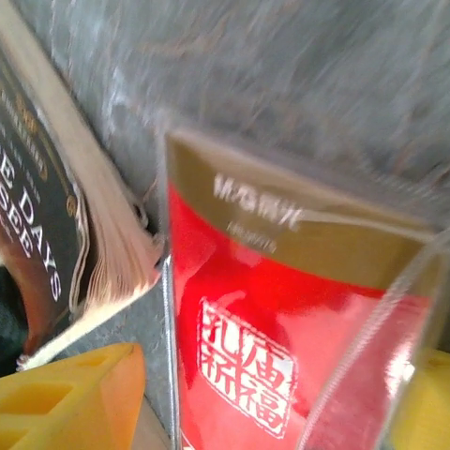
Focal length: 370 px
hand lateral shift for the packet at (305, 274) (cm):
right 0.9
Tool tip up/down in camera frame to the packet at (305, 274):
up
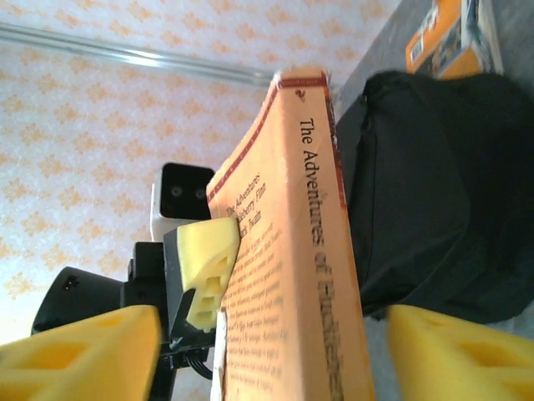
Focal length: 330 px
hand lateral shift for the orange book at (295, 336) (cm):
right 0.6
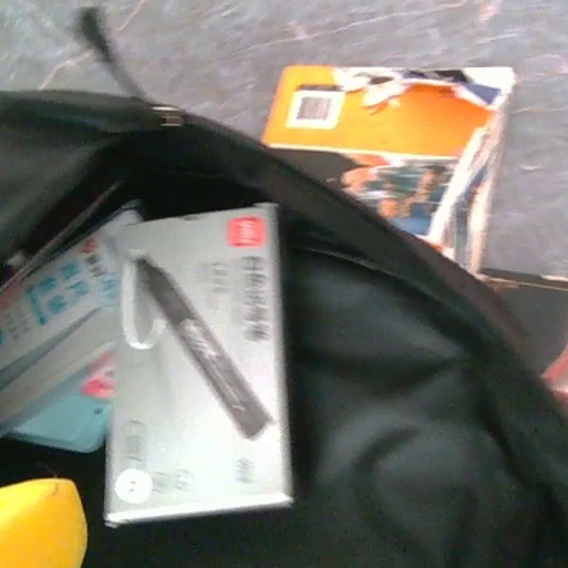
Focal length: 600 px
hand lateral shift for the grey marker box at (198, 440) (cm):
left 7.9
